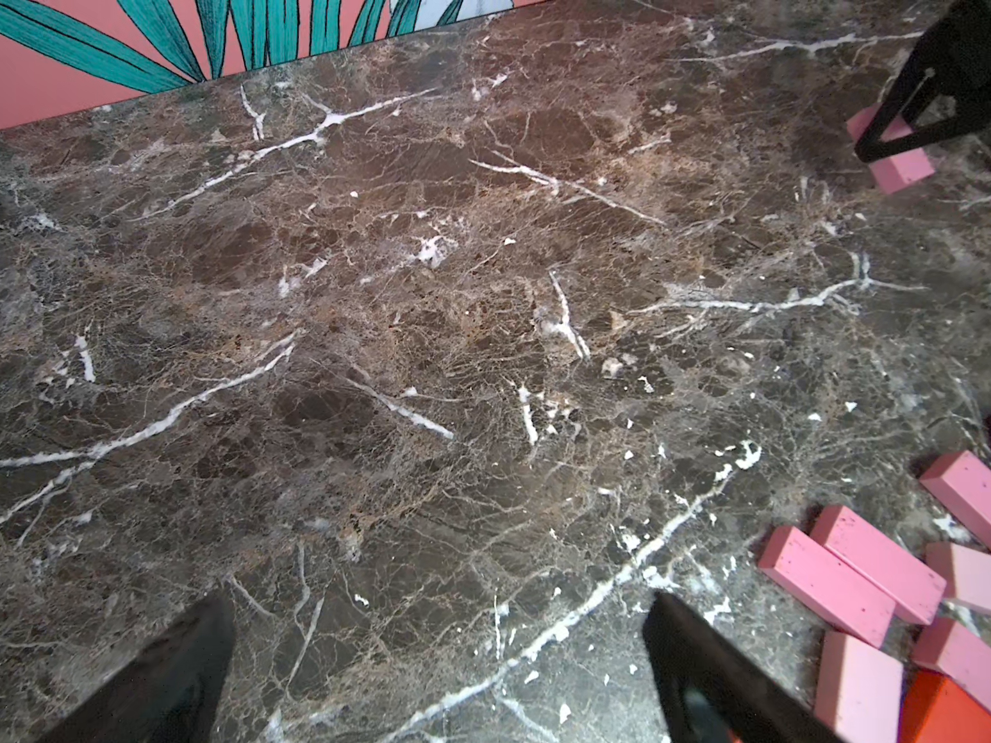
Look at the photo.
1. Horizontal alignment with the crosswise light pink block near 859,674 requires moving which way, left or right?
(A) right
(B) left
(A) right
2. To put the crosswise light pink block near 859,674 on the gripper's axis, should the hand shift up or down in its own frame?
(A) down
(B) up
(A) down
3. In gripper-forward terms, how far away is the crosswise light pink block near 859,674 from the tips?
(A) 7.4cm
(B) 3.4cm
(A) 7.4cm
